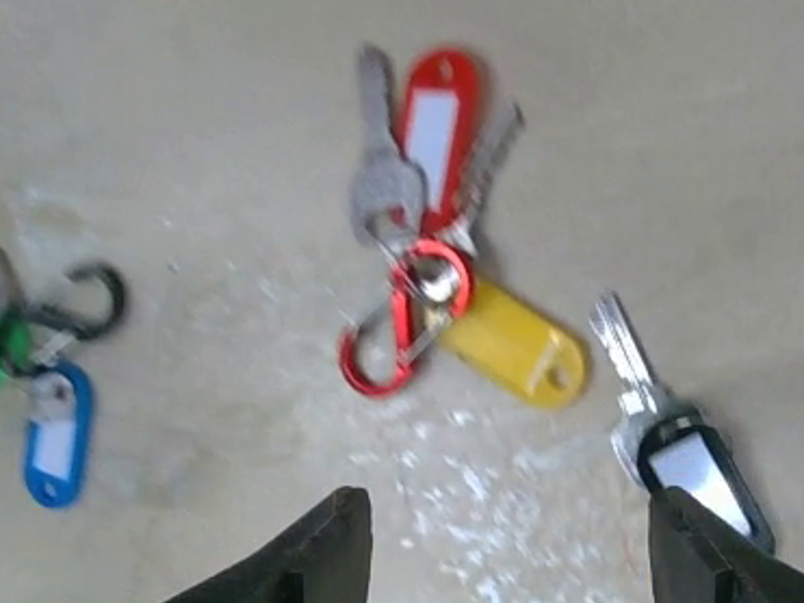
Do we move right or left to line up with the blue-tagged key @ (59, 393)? left
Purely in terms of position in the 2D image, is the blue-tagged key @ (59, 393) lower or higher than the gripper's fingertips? higher
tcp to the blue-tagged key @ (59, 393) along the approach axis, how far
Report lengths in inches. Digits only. 3.7
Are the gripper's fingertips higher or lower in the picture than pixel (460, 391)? lower
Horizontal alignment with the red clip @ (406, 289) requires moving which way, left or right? left
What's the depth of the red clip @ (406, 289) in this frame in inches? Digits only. 9.1
